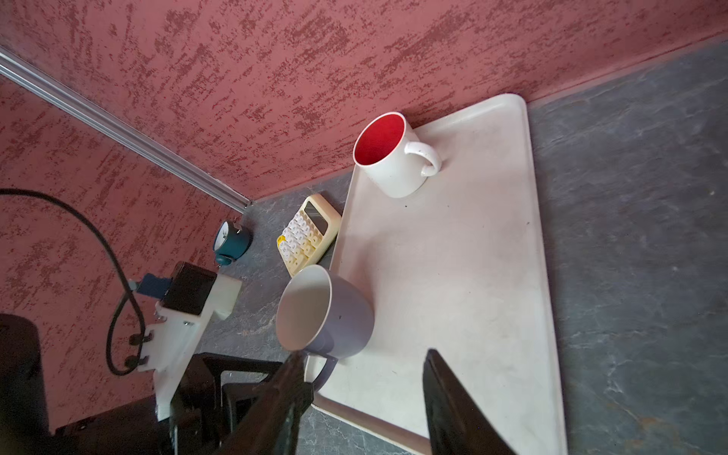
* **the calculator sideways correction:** 9.2cm to the left
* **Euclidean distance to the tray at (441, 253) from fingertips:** 22.9cm
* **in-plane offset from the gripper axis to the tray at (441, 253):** 9.9cm to the right / 8.0cm down
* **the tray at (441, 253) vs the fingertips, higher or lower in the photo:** Higher
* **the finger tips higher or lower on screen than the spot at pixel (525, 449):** Higher
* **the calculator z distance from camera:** 44.9cm
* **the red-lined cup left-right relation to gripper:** Right
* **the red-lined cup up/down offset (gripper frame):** 0.5cm up
